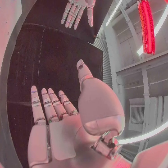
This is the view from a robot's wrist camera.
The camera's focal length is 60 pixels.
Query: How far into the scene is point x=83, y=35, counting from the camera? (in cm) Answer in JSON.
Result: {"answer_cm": 95.6}
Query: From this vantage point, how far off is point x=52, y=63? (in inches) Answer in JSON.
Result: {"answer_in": 27.3}
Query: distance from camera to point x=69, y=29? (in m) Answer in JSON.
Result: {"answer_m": 0.770}
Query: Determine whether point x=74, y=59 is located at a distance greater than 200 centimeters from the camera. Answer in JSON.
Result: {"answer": false}
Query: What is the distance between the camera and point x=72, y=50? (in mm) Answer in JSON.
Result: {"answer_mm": 844}
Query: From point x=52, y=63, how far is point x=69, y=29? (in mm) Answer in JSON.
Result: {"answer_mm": 512}
